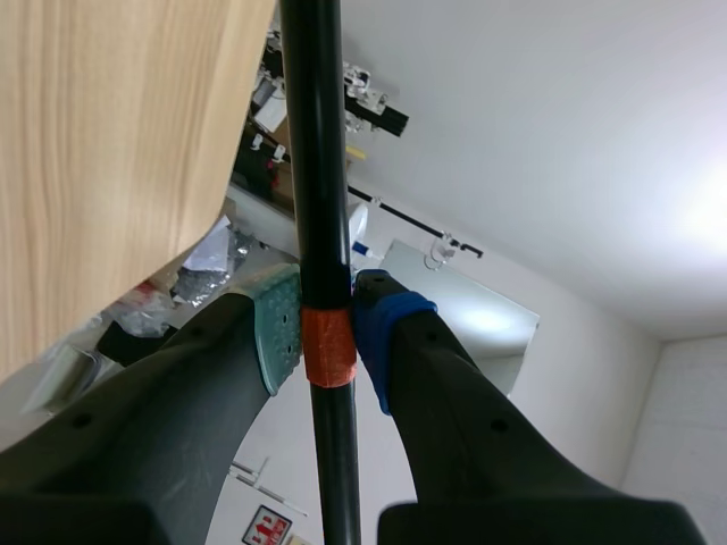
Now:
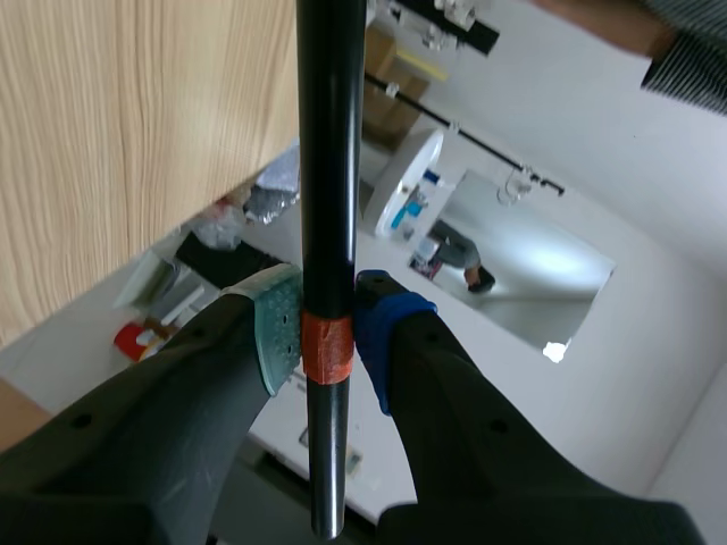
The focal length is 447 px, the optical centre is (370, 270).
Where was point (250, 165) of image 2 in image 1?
[168, 252]
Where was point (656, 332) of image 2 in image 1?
[585, 378]
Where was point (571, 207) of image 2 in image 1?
[492, 267]
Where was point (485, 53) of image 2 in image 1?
[397, 134]
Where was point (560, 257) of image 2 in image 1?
[489, 315]
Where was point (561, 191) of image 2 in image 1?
[480, 253]
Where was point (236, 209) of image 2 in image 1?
[163, 294]
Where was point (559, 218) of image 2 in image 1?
[483, 278]
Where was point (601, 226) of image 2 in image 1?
[522, 283]
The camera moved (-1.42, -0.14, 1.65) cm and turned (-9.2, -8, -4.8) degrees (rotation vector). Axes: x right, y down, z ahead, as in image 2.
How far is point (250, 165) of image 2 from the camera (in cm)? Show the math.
In image 1: (168, 252)
Lens distortion: small
Without the rotation = (168, 252) rotated by (9.2, 8, 4.8) degrees = (241, 168)
Parallax in x = 241 - 250 = -9 px, too small to triangulate
Depth by eye ≈ 41.4 cm
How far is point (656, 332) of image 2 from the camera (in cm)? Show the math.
In image 1: (585, 378)
Lens distortion: small
Without the rotation = (585, 378) rotated by (9.2, 8, 4.8) degrees = (652, 331)
Parallax in x = 652 - 656 = -4 px, too small to triangulate
Depth by eye ≈ 220.4 cm
